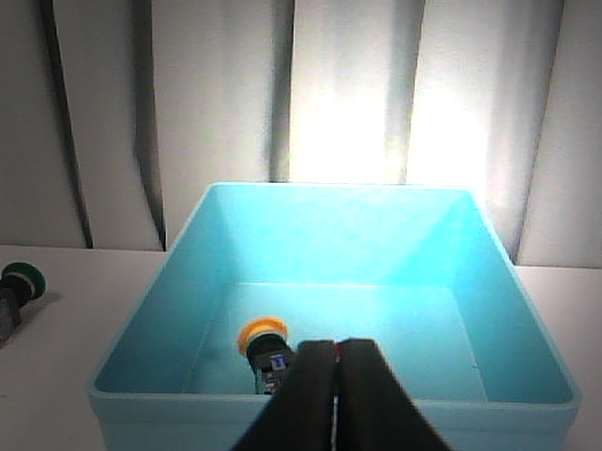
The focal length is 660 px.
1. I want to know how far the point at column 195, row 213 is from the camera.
about 518 mm
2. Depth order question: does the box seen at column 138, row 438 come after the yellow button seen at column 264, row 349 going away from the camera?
no
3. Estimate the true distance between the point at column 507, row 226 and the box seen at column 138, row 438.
about 457 mm
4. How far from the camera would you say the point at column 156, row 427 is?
about 317 mm
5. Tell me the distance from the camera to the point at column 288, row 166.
about 648 mm
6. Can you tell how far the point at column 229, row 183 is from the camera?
about 588 mm
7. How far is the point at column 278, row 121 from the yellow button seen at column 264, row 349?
about 256 mm
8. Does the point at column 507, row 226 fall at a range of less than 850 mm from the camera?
yes
